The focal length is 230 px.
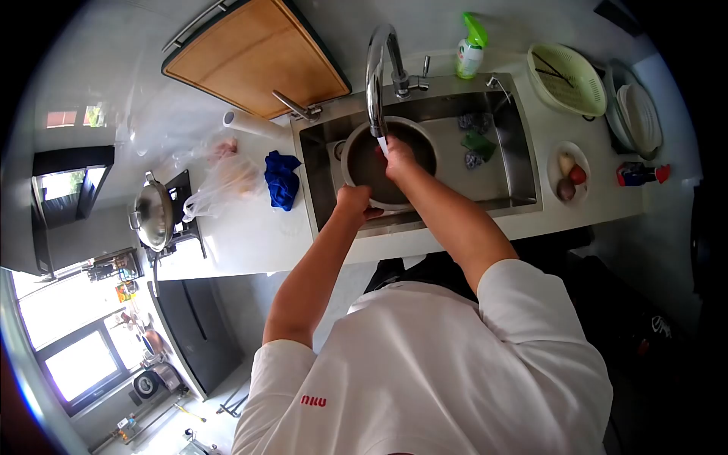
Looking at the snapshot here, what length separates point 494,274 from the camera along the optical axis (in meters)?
0.259

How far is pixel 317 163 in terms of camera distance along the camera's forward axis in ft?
3.000

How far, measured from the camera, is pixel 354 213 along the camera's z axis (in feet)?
1.478

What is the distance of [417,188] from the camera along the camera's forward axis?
42.3cm

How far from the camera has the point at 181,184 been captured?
2.823 feet

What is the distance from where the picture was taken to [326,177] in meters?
0.899

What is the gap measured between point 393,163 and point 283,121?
1.445 feet

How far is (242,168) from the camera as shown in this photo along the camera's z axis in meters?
0.646

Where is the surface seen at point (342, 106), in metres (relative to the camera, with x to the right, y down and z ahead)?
(-0.040, -0.427, 0.670)

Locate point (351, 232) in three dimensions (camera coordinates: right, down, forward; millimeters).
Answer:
(-6, -11, 450)

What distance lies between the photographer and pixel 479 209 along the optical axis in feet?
1.147

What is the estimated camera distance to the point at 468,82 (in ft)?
1.749

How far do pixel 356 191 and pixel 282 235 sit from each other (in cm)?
38.3

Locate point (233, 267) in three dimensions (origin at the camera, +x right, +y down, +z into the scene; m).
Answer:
(-0.496, 0.122, 0.864)
